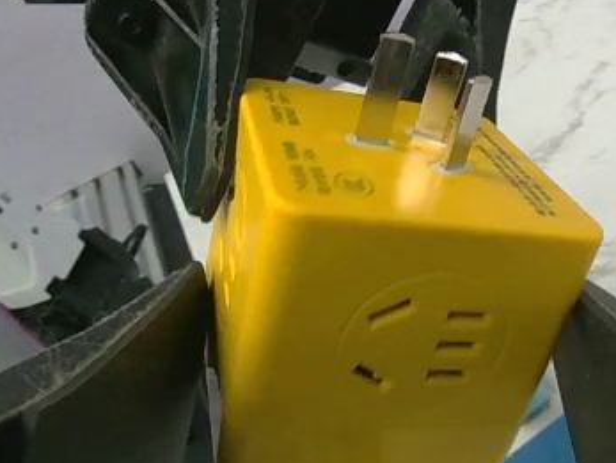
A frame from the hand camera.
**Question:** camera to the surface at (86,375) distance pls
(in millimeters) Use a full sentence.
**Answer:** The depth of the surface at (86,375) is 96 millimetres.

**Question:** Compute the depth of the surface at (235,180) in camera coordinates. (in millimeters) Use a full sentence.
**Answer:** Measured from the camera, the surface at (235,180) is 133 millimetres away.

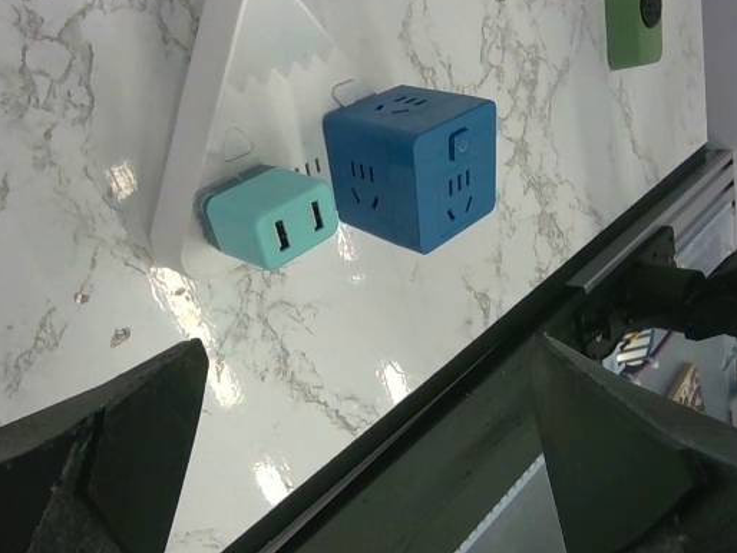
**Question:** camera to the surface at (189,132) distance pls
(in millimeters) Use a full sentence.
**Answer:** The depth of the surface at (189,132) is 240 millimetres.

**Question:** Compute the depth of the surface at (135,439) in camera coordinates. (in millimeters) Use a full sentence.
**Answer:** Measured from the camera, the surface at (135,439) is 105 millimetres away.

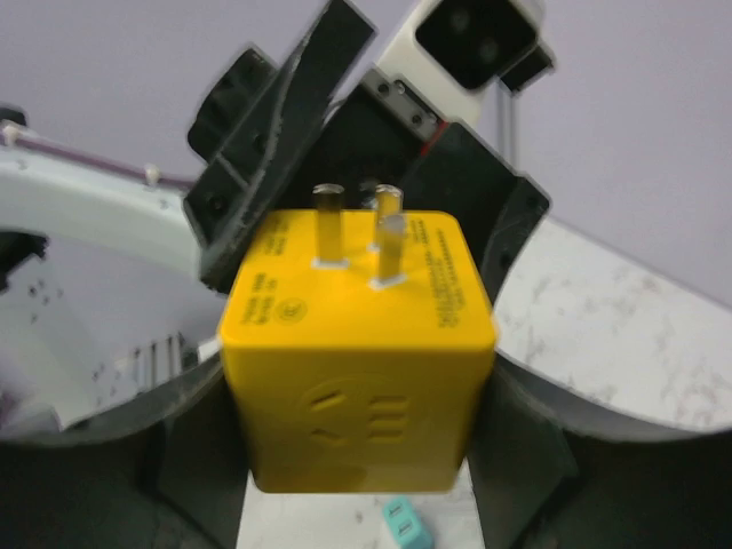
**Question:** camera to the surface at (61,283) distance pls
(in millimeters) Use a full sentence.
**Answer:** The depth of the surface at (61,283) is 701 millimetres.

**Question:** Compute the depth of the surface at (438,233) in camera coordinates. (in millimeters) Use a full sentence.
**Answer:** Measured from the camera, the surface at (438,233) is 125 millimetres away.

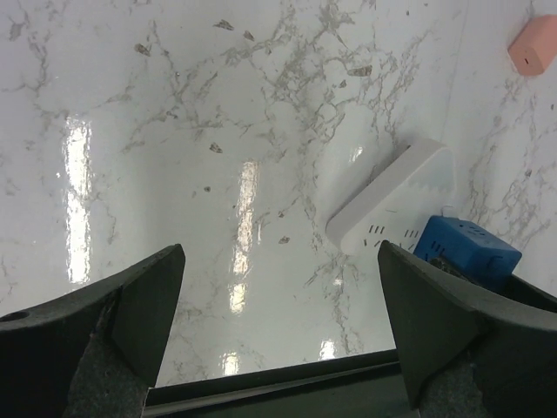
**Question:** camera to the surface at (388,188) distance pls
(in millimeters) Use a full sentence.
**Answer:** The depth of the surface at (388,188) is 304 millimetres.

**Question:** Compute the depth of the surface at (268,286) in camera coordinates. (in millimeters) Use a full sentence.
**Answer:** Measured from the camera, the surface at (268,286) is 322 millimetres away.

